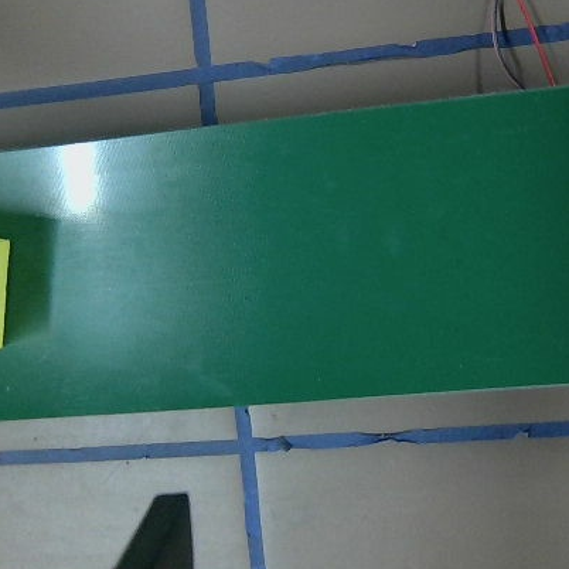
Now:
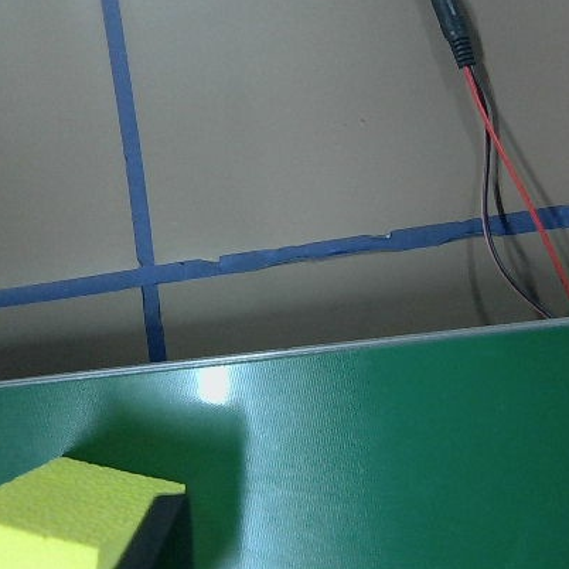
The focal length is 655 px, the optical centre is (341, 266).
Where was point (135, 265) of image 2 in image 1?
[193, 65]
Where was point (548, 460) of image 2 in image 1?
[545, 184]
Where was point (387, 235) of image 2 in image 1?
[413, 45]
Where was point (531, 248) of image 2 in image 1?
[524, 57]
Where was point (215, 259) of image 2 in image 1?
[266, 61]
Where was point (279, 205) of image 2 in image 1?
[324, 17]
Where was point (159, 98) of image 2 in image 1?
out of view
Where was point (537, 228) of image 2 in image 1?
[530, 42]
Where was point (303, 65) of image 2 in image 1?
out of view
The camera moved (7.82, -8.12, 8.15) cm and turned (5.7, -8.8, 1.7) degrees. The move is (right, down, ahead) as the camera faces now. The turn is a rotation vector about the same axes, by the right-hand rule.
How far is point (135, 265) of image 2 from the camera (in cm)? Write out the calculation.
In image 1: (193, 65)
Lens distortion: small
Without the rotation = (193, 65) rotated by (-5.7, 8.8, -1.7) degrees = (294, 141)
Parallax in x = 294 - 135 = 159 px
Pixels from centre = 294 - 341 = -47 px
Depth = (focal length · move right - pixels from centre · move ahead) / parallax = (655 · 7.82 - (-47) · 8.15) / 159 = (5122.1 - (-383.05)) / 159 = 5505.15 / 159 = 34.6 cm
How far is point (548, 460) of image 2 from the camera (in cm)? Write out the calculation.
In image 1: (545, 184)
Lens distortion: small
Without the rotation = (545, 184) rotated by (-5.7, 8.8, -1.7) degrees = (658, 239)
Parallax in y = 239 - 460 = -221 px
Pixels from centre = 239 - 266 = -27 px
Depth = (focal length · move down - pixels from centre · move ahead) / parallax = (655 · (-8.12) - (-27) · 8.15) / (-221) = (-5318.6 - (-220.05)) / (-221) = -5098.55 / (-221) = 23.1 cm
